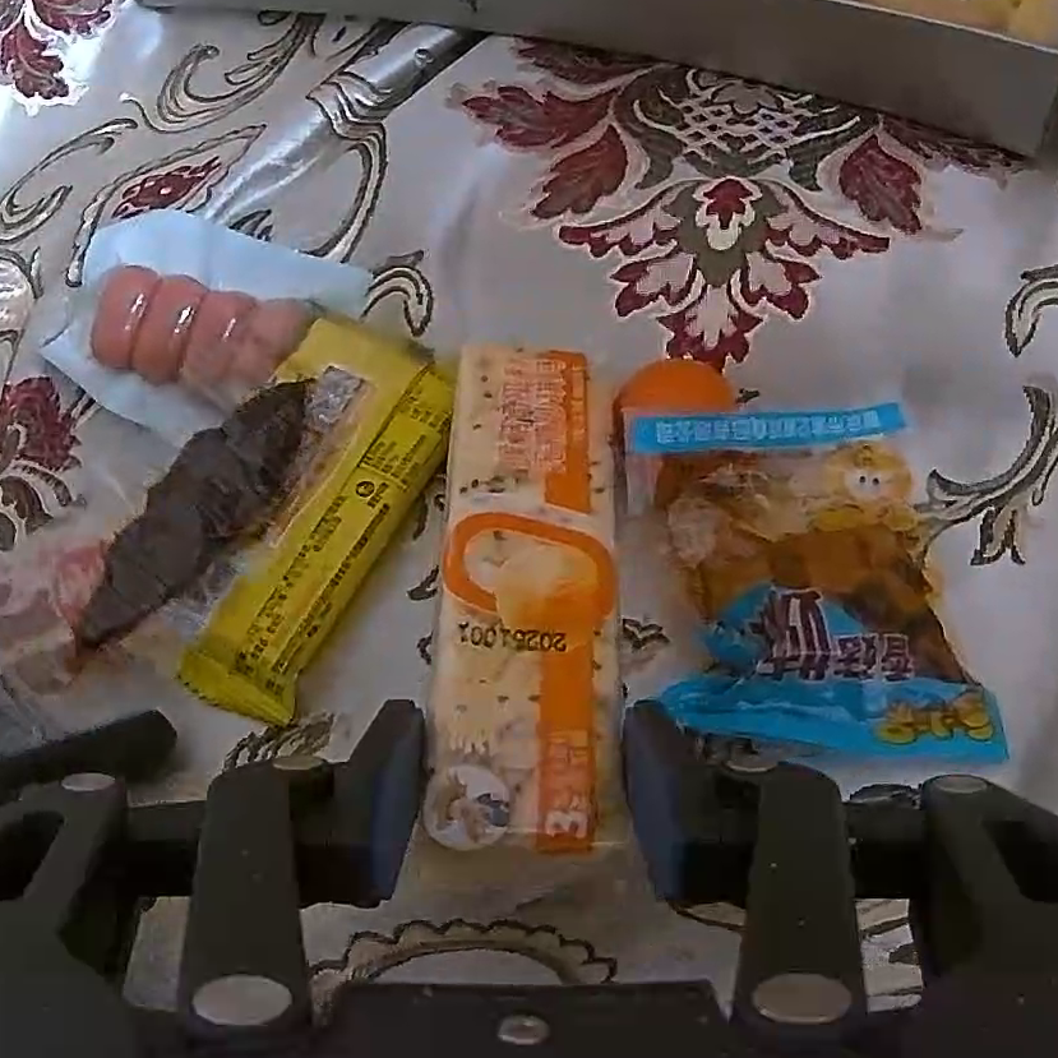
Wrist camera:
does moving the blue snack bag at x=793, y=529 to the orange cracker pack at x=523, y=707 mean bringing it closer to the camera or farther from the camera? Closer.
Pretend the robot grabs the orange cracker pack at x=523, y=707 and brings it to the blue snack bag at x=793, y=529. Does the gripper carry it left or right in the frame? Right.
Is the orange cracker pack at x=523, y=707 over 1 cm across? Yes.
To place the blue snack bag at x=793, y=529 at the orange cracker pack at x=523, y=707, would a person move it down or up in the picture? Down.
